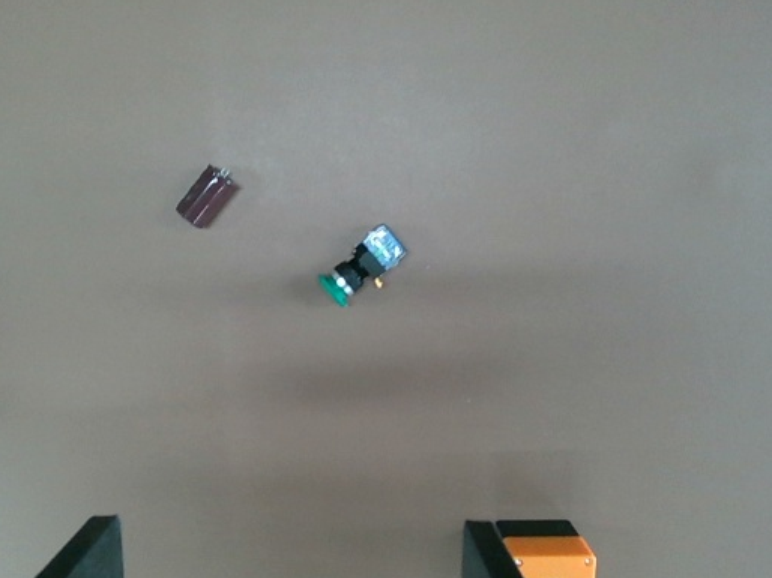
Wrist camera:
[INFO] horizontal and vertical fingertip correction for the small dark block (mm; count right and up as positive): (-98, 128)
[INFO] horizontal and vertical fingertip correction for the green-capped button (mm; use signs: + is right and up): (39, 64)
[INFO] horizontal and vertical fingertip correction for the orange box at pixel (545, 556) (mm; use signs: + is right and up): (206, -196)
[INFO] the small dark block approach depth from fingertips (mm): 365
[INFO] the green-capped button along-axis offset from the gripper tips (mm): 363
[INFO] end effector to the orange box axial (mm): 340
